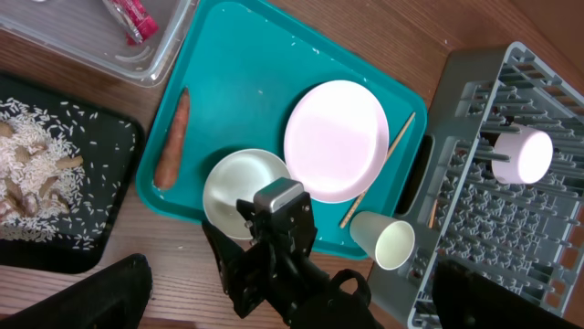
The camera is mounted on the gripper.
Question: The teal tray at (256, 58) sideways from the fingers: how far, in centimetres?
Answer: Left by 4.9 centimetres.

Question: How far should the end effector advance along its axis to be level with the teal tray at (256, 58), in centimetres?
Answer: 35.1 centimetres.

